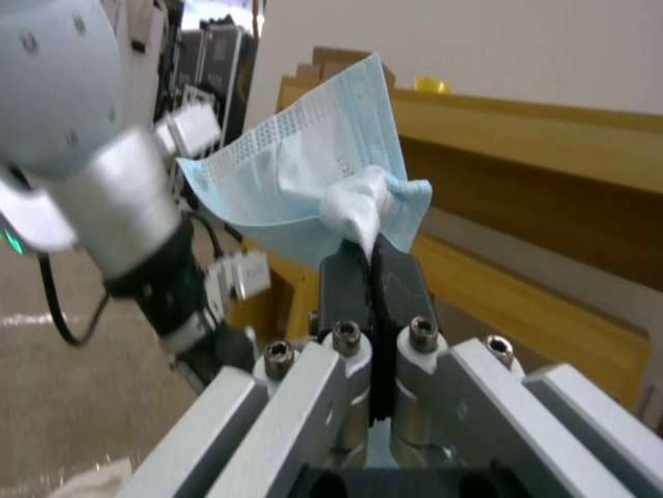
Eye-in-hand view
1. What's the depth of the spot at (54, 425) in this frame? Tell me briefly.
From the lens, the spot at (54, 425) is about 73.1 cm away.
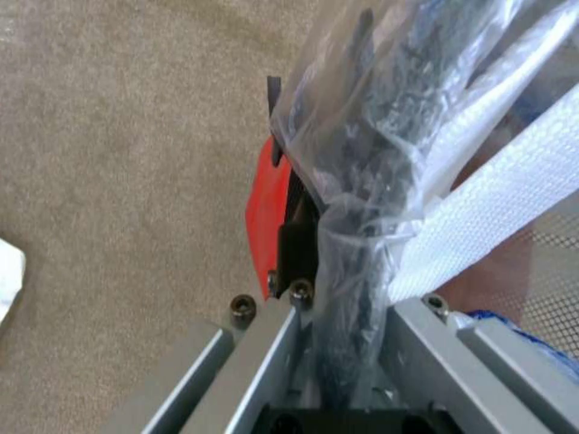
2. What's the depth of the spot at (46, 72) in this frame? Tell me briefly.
From the lens, the spot at (46, 72) is about 41.7 cm away.
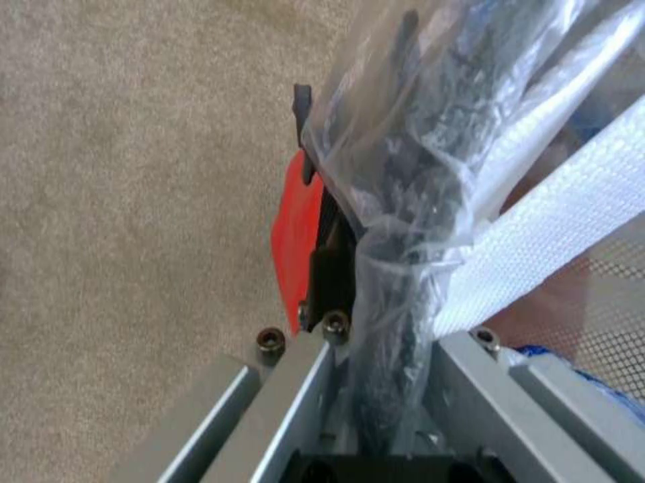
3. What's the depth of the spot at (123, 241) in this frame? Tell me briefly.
From the lens, the spot at (123, 241) is about 38.2 cm away.
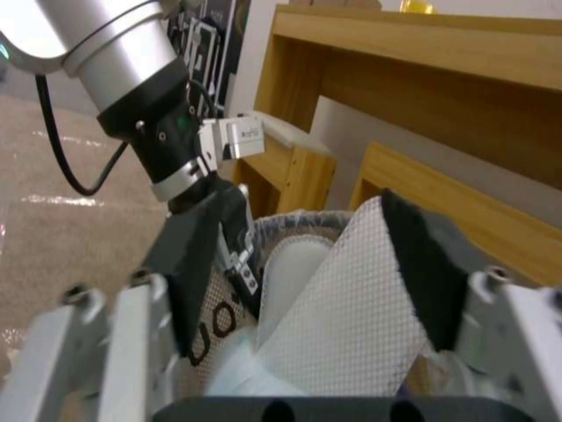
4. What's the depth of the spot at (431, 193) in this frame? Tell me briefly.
From the lens, the spot at (431, 193) is about 79.1 cm away.
